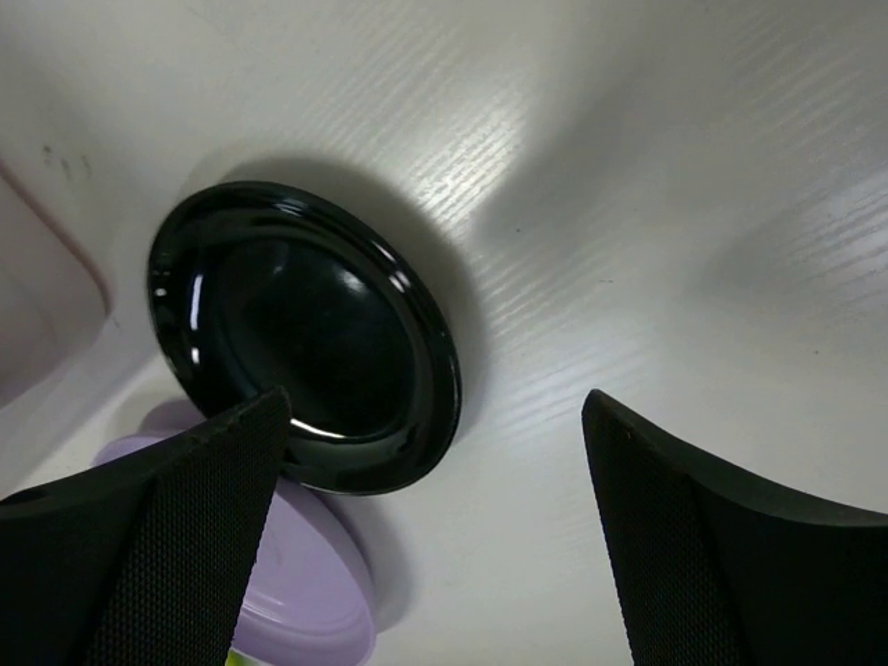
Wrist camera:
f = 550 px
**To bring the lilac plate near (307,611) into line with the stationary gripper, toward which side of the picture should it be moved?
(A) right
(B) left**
A

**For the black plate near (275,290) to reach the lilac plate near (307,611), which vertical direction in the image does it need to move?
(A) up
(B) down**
B

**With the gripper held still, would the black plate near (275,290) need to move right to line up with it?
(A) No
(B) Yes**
B

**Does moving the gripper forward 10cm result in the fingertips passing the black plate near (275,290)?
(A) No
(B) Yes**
B

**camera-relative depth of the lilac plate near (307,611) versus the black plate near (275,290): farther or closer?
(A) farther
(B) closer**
A

